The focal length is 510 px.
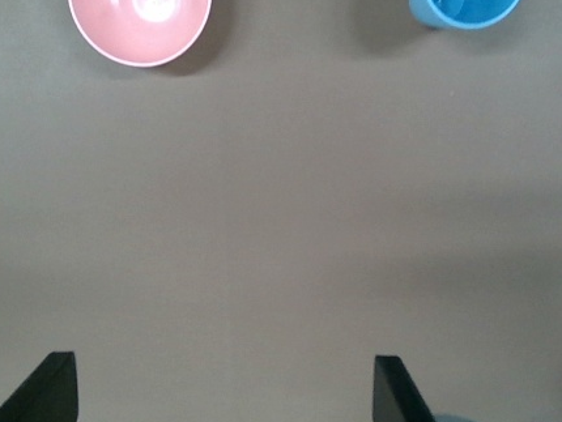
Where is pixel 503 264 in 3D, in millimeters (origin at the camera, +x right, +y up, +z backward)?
(242, -58, -561)

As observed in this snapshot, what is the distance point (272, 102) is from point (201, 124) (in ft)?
0.257

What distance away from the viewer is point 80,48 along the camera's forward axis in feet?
1.686

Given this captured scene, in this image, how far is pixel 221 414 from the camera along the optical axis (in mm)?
611

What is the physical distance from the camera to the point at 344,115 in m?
0.526

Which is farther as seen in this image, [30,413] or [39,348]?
[39,348]

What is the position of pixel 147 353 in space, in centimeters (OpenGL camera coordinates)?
(-15.7, -16.5, -59.3)

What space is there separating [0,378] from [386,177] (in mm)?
513

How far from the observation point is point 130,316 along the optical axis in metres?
0.582

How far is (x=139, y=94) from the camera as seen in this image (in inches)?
20.62

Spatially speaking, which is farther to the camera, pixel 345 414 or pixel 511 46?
pixel 345 414

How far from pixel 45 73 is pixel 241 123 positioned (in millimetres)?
216

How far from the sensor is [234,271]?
1.861 ft

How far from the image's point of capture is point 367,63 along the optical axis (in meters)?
0.513

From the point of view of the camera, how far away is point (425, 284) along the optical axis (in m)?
0.568

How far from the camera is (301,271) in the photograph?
22.30 inches

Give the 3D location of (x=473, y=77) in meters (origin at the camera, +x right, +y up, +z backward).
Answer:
(0.197, 0.137, -0.515)

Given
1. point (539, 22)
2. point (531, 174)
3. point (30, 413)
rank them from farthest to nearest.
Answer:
point (531, 174) → point (539, 22) → point (30, 413)

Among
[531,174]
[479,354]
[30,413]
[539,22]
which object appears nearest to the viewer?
[30,413]

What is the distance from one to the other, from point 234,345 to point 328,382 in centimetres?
11.7

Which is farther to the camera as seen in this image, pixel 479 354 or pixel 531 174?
pixel 479 354

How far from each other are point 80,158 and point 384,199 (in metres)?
0.332

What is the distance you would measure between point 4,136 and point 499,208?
0.541 meters
